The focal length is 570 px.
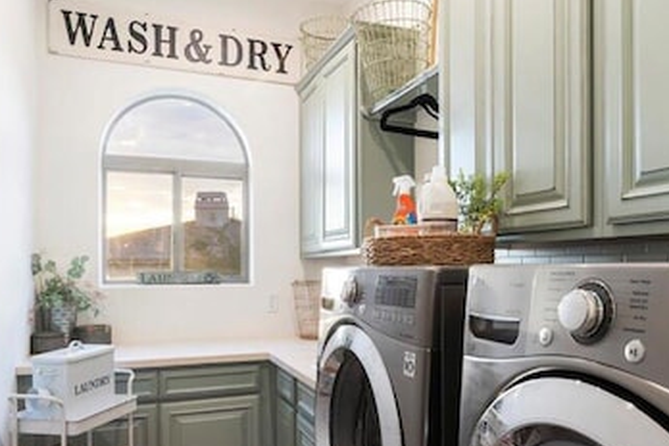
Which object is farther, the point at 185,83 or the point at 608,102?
the point at 185,83

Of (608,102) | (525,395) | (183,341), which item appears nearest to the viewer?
(525,395)

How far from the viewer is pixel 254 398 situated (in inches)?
110

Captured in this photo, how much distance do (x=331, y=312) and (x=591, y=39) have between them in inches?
37.2

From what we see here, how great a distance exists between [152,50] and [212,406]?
1972 millimetres

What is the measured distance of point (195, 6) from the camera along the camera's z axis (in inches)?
133

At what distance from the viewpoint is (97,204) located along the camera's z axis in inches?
126

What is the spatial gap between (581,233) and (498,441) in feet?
1.92

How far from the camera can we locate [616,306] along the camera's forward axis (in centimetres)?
66

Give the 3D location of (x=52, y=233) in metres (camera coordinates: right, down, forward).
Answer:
(-1.47, 0.06, 3.10)

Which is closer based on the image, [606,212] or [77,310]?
[606,212]

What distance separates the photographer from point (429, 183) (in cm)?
150

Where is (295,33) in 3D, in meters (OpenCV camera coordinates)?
(-0.23, -1.16, 3.55)

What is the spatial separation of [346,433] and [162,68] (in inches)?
98.0

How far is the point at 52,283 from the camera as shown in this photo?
9.68ft

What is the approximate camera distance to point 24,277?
269 cm

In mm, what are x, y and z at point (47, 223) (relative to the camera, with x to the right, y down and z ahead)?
(-1496, 10, 3090)

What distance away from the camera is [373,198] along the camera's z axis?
253cm

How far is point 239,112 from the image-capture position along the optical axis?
11.4 feet

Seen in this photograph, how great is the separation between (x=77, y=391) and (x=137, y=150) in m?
1.64

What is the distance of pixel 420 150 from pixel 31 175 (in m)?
1.93

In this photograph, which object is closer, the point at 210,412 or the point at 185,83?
the point at 210,412

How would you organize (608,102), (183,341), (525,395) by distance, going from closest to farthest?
(525,395) → (608,102) → (183,341)
